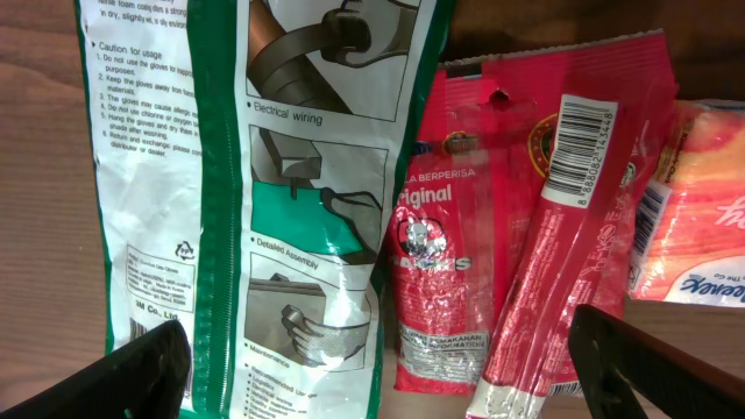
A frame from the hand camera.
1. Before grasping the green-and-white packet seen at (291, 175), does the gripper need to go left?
Yes.
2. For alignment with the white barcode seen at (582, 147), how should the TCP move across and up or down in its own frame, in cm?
Go 6.6 centimetres right and 4.0 centimetres up.
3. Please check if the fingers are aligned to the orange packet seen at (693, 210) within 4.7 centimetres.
No.
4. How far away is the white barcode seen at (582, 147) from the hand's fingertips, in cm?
8.8 centimetres from the fingertips.
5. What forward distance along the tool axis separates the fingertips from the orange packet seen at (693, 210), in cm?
Approx. 4.5 centimetres.
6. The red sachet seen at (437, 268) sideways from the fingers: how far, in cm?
Roughly 2.6 centimetres right.
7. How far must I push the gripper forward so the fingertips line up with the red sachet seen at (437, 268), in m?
0.052 metres from the fingertips.
